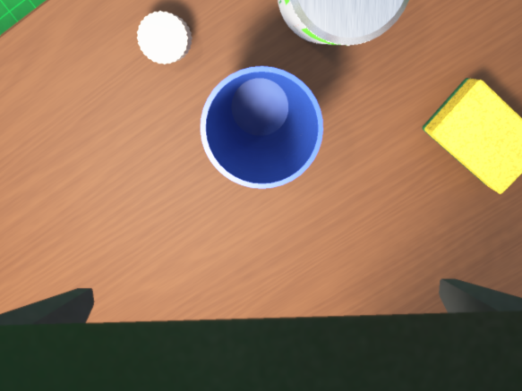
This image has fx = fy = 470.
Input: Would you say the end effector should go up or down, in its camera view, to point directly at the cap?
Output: up
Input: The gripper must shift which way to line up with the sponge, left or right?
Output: right
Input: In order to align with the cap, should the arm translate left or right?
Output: left
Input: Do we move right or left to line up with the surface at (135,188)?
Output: left
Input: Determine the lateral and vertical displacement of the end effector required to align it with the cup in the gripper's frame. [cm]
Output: left by 0.3 cm and up by 0.4 cm
